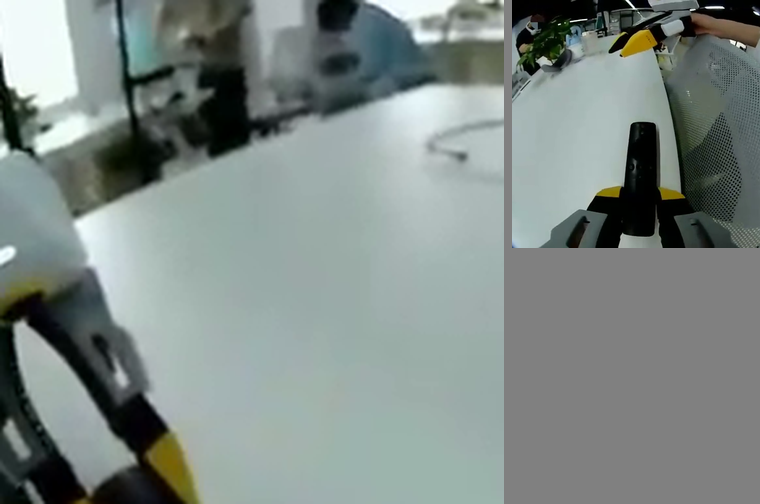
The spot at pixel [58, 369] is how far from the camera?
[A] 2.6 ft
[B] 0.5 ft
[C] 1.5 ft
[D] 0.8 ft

[C]

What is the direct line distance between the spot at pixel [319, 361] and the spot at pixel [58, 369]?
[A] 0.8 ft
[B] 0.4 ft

[A]

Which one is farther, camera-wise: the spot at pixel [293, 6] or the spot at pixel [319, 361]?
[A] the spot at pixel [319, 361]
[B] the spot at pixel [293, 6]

[B]

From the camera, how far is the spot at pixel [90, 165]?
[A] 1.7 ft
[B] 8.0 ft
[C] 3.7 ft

[B]

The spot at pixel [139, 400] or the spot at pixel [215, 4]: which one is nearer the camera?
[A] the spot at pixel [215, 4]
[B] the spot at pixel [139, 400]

[B]

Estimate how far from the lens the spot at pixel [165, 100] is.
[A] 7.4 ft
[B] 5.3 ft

[A]

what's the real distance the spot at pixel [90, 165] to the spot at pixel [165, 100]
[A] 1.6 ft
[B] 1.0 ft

[A]

